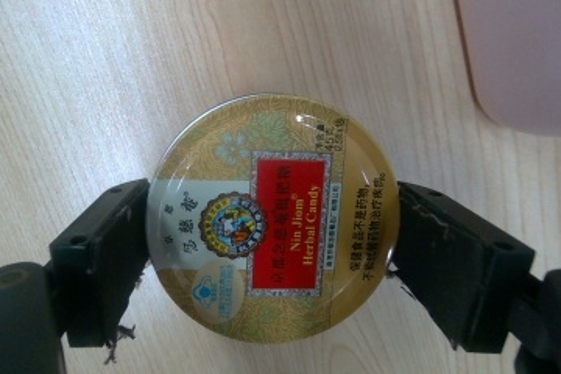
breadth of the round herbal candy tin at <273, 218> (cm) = 6
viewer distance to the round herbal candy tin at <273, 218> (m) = 0.08
